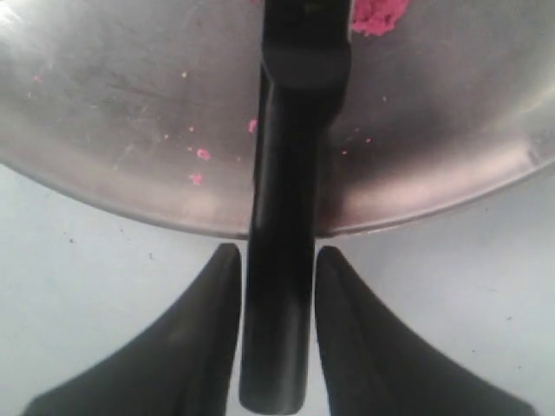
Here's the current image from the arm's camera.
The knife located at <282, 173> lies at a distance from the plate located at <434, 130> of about 4.7 cm.
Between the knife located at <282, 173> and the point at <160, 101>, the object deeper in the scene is the point at <160, 101>.
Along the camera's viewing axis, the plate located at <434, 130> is 12.2 cm out.
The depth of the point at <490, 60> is 11.2 cm.
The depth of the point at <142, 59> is 12.4 cm.
